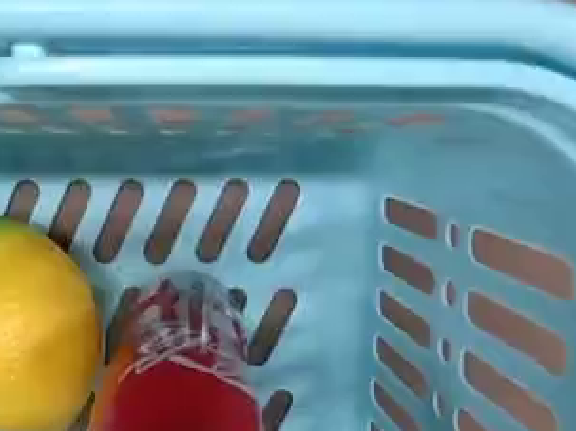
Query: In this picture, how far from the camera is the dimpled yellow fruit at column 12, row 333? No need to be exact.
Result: 0.25m
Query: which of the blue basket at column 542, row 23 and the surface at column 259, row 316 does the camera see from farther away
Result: the surface at column 259, row 316
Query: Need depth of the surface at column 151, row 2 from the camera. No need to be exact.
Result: 0.13m
